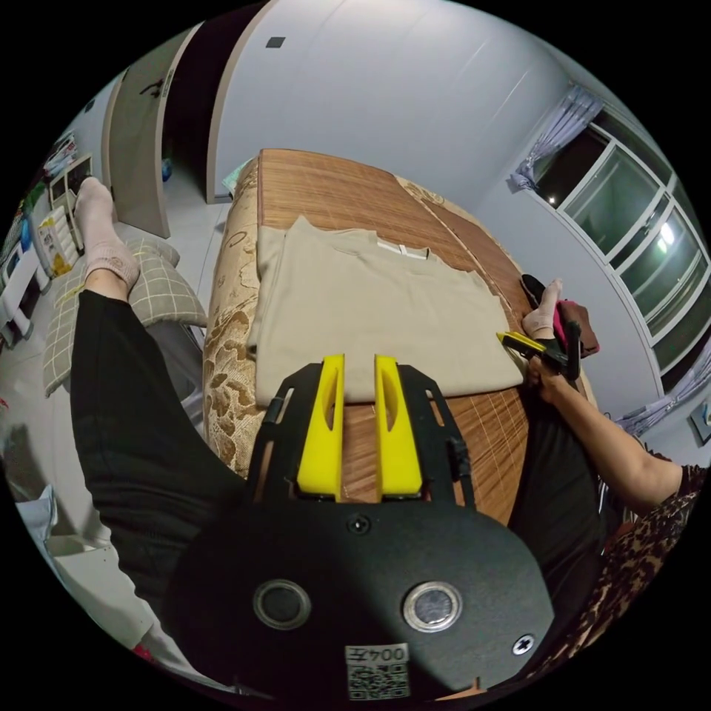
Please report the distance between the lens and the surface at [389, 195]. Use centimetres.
The surface at [389, 195] sits 76.6 cm from the camera.
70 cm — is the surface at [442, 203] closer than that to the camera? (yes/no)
No
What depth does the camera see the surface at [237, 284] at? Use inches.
The distance between the lens and the surface at [237, 284] is 11.6 in.
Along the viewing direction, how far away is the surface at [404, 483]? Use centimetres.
The range from the camera to the surface at [404, 483] is 6.2 cm.
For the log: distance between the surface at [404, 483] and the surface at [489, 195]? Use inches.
The segment joining the surface at [404, 483] and the surface at [489, 195] has a length of 123.1 in.
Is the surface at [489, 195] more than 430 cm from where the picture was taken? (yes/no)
No
